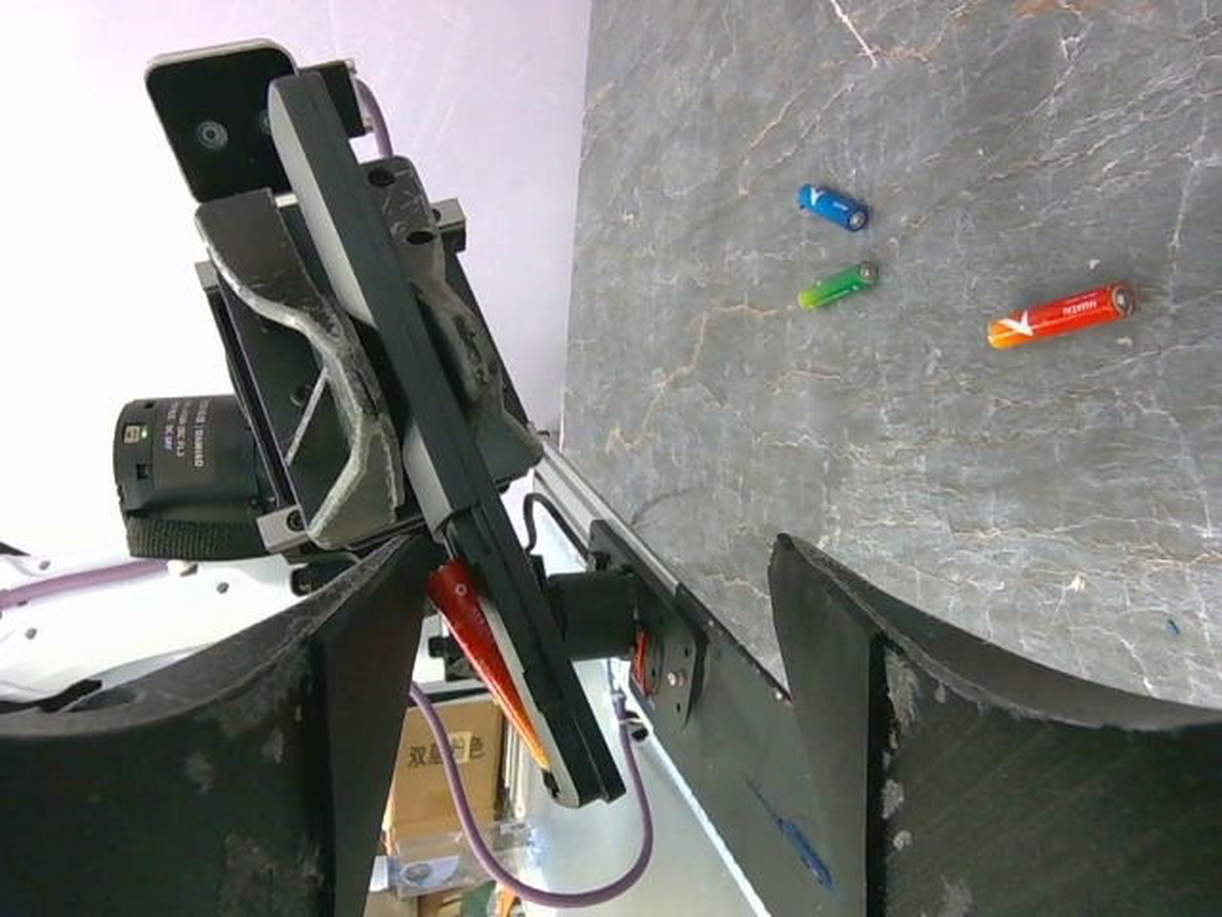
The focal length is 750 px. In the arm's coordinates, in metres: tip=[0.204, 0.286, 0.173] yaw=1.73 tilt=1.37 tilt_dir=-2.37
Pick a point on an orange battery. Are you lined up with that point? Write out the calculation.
Orange battery: at (451, 587)
Going straight down, the gripper lands at: (596, 551)
Error right in the picture ≈ -0.002 m
Error up in the picture ≈ -0.006 m
Picture right, in the arm's axes = (cos(yaw), sin(yaw)) = (cos(1.73), sin(1.73)) = (-0.159, 0.987)
Picture up, in the arm's axes = (-sin(yaw), cos(yaw)) = (-0.987, -0.159)
Move = error right × picture right + error up × picture up = -0.002 × (-0.159, 0.987) + (-0.006) × (-0.987, -0.159) = (0.006, -0.001) m
Goal = tip + move = (0.204, 0.286) + (0.006, -0.001) = (0.210, 0.285) m
Length of the move = √(0.006² + (-0.001)²) = 0.006 m
Lined up (within 0.02 m)? 0.006 < 0.02, so yes
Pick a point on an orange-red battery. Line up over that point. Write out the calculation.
Orange-red battery: at (1110, 304)
Going straight down, the gripper lands at: (596, 551)
Error right in the picture ≈ -0.001 m
Error up in the picture ≈ 0.063 m
Picture right, in the arm's axes = (cos(yaw), sin(yaw)) = (cos(1.73), sin(1.73)) = (-0.159, 0.987)
Picture up, in the arm's axes = (-sin(yaw), cos(yaw)) = (-0.987, -0.159)
Move = error right × picture right + error up × picture up = -0.001 × (-0.159, 0.987) + 0.063 × (-0.987, -0.159) = (-0.062, -0.011) m
Goal = tip + move = (0.204, 0.286) + (-0.062, -0.011) = (0.142, 0.275) m
Length of the move = √((-0.062)² + (-0.011)²) = 0.063 m
Lined up before moving (within 0.02 m)? 0.063 ≥ 0.02, so no
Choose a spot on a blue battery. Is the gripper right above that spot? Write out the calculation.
Blue battery: at (829, 205)
Going straight down, the gripper lands at: (596, 551)
Error right in the picture ≈ -0.121 m (measured in the arm's xy plane; from this camera angle, the point appears right of the landing spot)
Error up in the picture ≈ 0.135 m
Picture right, in the arm's axes = (cos(yaw), sin(yaw)) = (cos(1.73), sin(1.73)) = (-0.159, 0.987)
Picture up, in the arm's axes = (-sin(yaw), cos(yaw)) = (-0.987, -0.159)
Move = error right × picture right + error up × picture up = -0.121 × (-0.159, 0.987) + 0.135 × (-0.987, -0.159) = (-0.114, -0.141) m
Goal = tip + move = (0.204, 0.286) + (-0.114, -0.141) = (0.090, 0.145) m
Length of the move = √((-0.114)² + (-0.141)²) = 0.181 m
Lined up (within 0.02 m)? 0.181 ≥ 0.02, so no
